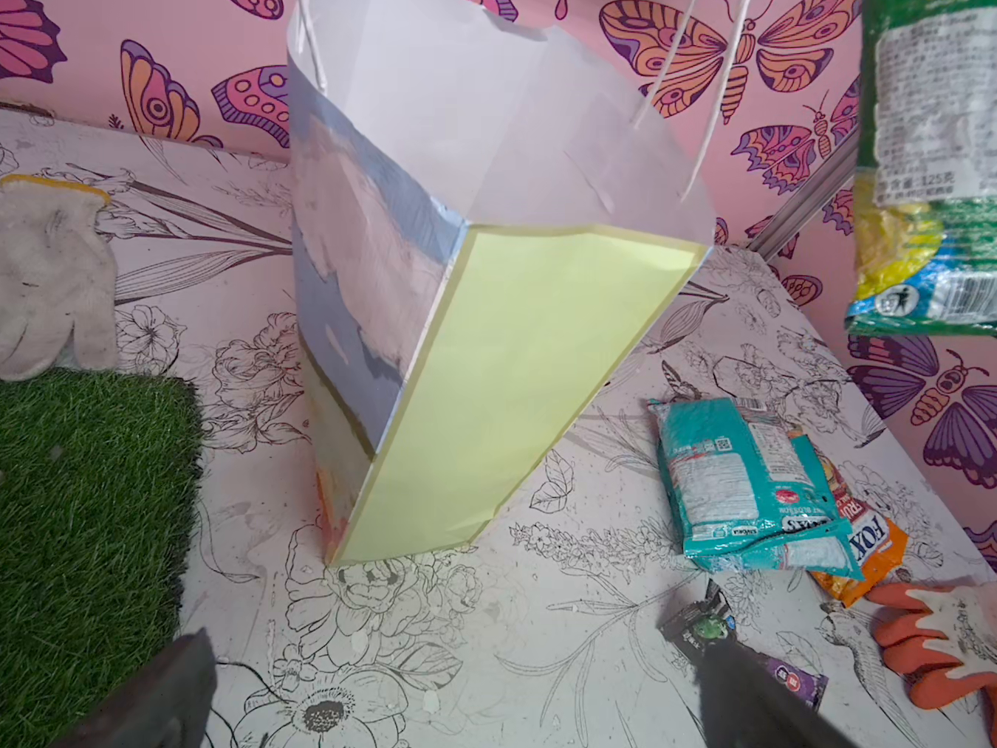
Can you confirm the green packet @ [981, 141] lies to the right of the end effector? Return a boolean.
true
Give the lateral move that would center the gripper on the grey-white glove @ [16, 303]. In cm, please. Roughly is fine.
left by 31 centimetres
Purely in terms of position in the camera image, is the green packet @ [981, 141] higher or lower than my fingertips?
higher
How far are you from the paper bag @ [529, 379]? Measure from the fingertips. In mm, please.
153 millimetres
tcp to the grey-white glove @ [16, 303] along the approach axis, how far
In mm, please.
288 millimetres
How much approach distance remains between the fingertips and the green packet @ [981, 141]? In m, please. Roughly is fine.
0.11 metres
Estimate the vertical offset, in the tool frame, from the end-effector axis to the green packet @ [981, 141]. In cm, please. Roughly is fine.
up by 8 centimetres
